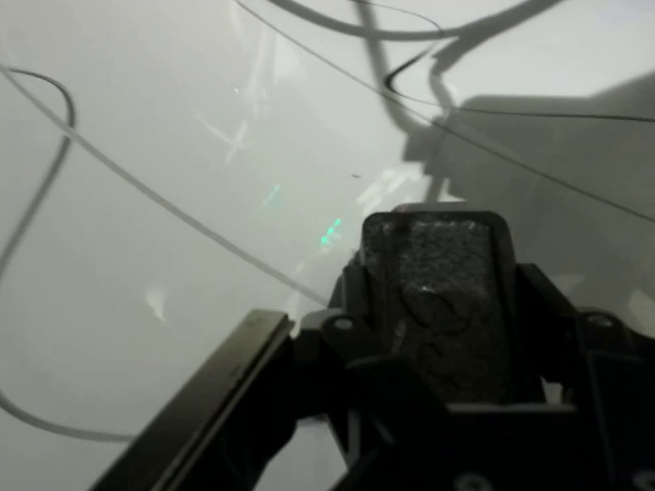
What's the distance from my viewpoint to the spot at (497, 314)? 152 millimetres
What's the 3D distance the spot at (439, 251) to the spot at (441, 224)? 9 millimetres
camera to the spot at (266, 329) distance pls 118 millimetres
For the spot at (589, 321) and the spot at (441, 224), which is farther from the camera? the spot at (441, 224)
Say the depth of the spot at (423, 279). 159 millimetres
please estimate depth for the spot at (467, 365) 147 millimetres
